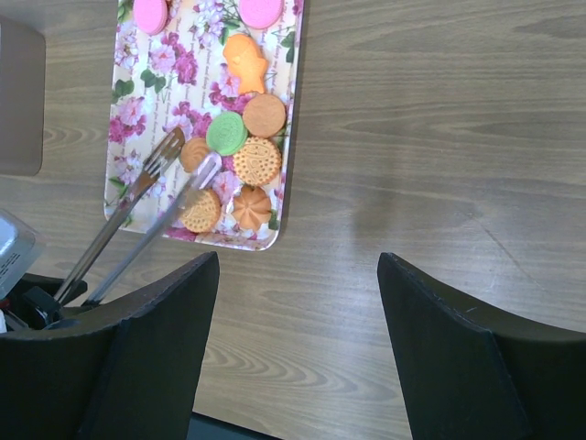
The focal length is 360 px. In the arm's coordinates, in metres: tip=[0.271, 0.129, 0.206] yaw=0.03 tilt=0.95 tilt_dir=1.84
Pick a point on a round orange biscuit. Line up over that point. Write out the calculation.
Round orange biscuit: at (194, 151)
Going straight down, the gripper lands at: (362, 245)
Gap right in the image ≈ -0.165 m
Gap up in the image ≈ 0.095 m
Image right, in the arm's axes = (cos(yaw), sin(yaw)) = (cos(0.03), sin(0.03)) = (1.000, 0.030)
Image up, in the arm's axes = (-sin(yaw), cos(yaw)) = (-0.030, 1.000)
Move = gap right × image right + gap up × image up = -0.165 × (1.000, 0.030) + 0.095 × (-0.030, 1.000) = (-0.168, 0.090) m
New position = tip + move = (0.271, 0.129) + (-0.168, 0.090) = (0.103, 0.219) m
Length of the move = √((-0.168)² + 0.090²) = 0.191 m
Lined up already (within 0.02 m)? 0.191 ≥ 0.02, so no
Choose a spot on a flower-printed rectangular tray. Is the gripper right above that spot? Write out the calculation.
Flower-printed rectangular tray: at (171, 82)
Going straight down, the gripper lands at: (362, 245)
Gap right in the image ≈ -0.199 m
Gap up in the image ≈ 0.174 m
Image right, in the arm's axes = (cos(yaw), sin(yaw)) = (cos(0.03), sin(0.03)) = (1.000, 0.030)
Image up, in the arm's axes = (-sin(yaw), cos(yaw)) = (-0.030, 1.000)
Move = gap right × image right + gap up × image up = -0.199 × (1.000, 0.030) + 0.174 × (-0.030, 1.000) = (-0.204, 0.168) m
New position = tip + move = (0.271, 0.129) + (-0.204, 0.168) = (0.067, 0.297) m
Length of the move = √((-0.204)² + 0.168²) = 0.264 m
Lined up (within 0.02 m)? 0.264 ≥ 0.02, so no
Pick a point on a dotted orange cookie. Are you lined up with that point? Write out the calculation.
Dotted orange cookie: at (257, 162)
Going straight down, the gripper lands at: (362, 245)
Gap right in the image ≈ -0.096 m
Gap up in the image ≈ 0.079 m
Image right, in the arm's axes = (cos(yaw), sin(yaw)) = (cos(0.03), sin(0.03)) = (1.000, 0.030)
Image up, in the arm's axes = (-sin(yaw), cos(yaw)) = (-0.030, 1.000)
Move = gap right × image right + gap up × image up = -0.096 × (1.000, 0.030) + 0.079 × (-0.030, 1.000) = (-0.098, 0.076) m
New position = tip + move = (0.271, 0.129) + (-0.098, 0.076) = (0.173, 0.205) m
Length of the move = √((-0.098)² + 0.076²) = 0.124 m
Lined up (within 0.02 m)? 0.124 ≥ 0.02, so no
